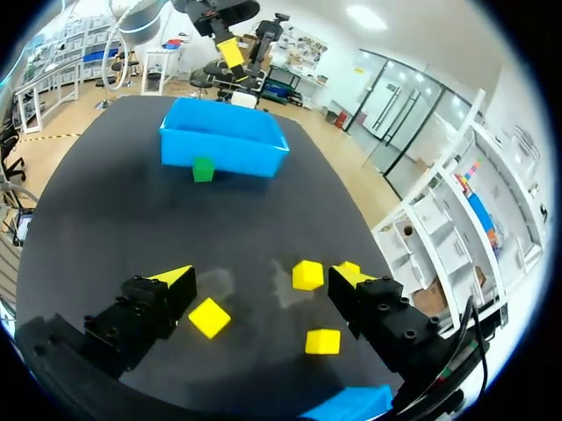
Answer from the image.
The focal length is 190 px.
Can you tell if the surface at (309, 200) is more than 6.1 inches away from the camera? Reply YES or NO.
YES

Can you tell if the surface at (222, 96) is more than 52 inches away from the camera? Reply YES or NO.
YES

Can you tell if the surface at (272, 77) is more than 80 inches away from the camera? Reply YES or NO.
YES

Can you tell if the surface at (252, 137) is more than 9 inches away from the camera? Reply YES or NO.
YES

